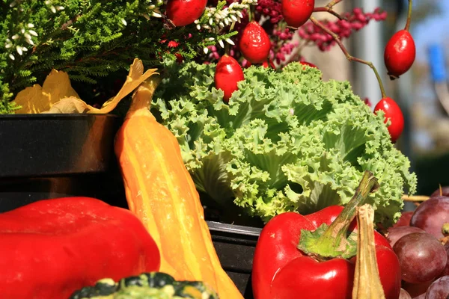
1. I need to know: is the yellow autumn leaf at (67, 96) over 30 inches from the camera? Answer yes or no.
no
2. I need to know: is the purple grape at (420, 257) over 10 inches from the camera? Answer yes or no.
yes
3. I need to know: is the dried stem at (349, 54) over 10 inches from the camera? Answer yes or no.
yes
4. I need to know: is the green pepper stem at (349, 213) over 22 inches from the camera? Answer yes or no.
no
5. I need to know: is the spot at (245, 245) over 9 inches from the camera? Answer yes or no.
yes
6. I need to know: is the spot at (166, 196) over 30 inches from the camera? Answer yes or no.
no
